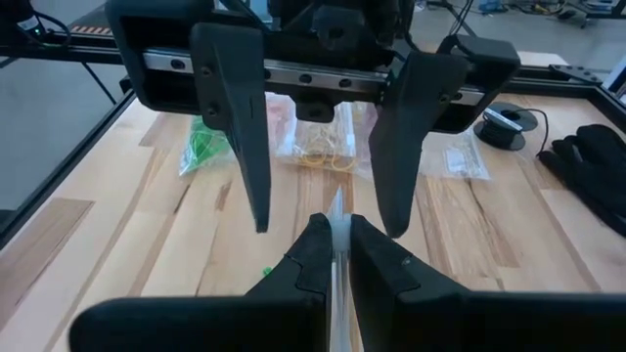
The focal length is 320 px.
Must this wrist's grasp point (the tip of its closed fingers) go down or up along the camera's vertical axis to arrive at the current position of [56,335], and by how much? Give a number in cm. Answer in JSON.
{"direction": "down", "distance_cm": 10.0}

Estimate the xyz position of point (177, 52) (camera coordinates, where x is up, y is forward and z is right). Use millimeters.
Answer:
(56, 144, -61)

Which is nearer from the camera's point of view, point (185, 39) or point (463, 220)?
point (185, 39)

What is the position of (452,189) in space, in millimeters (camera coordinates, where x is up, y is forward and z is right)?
(-15, 362, 163)

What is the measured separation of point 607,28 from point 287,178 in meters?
4.520

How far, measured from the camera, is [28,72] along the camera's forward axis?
2.114 m

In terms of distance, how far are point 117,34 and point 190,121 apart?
0.310m

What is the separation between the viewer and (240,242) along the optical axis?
0.298m

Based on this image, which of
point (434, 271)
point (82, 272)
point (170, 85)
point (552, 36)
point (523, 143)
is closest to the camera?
point (434, 271)

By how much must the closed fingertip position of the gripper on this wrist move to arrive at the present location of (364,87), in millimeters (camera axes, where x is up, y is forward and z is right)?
(63, 50, 17)

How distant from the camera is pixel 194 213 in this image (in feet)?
1.051

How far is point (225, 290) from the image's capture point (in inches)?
10.41

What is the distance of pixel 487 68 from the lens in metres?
0.148

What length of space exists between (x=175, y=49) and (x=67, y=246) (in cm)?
24.6

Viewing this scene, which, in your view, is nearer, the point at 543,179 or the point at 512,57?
the point at 512,57

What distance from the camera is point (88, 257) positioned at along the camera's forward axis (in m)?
0.279

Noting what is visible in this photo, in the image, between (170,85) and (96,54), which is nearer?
(170,85)

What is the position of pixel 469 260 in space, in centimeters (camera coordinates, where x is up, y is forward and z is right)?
(-7.9, 29.6, 14.9)

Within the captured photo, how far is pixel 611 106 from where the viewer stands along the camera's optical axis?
0.484m

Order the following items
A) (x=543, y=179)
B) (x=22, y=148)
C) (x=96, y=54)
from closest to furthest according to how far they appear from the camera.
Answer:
(x=543, y=179)
(x=96, y=54)
(x=22, y=148)

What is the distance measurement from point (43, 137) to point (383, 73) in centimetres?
207.8

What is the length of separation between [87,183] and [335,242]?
1.151ft

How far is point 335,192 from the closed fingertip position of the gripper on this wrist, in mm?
242

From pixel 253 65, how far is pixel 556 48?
12.284ft

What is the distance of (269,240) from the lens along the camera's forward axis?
0.303m

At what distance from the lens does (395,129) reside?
5.31 inches

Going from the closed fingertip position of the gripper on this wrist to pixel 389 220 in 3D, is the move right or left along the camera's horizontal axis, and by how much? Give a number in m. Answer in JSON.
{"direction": "right", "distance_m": 0.020}
